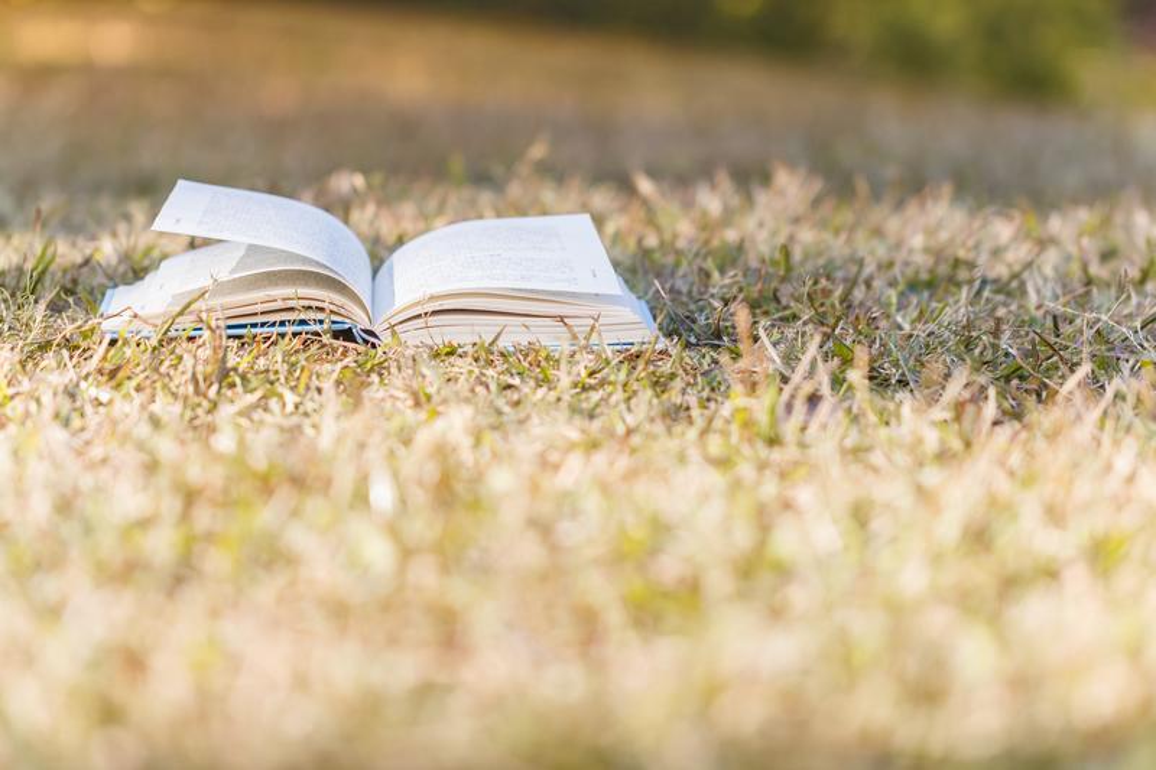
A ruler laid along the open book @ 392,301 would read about 26.7 cm.
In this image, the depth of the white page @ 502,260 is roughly 96.5 cm.
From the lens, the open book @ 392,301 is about 96.0 cm away.
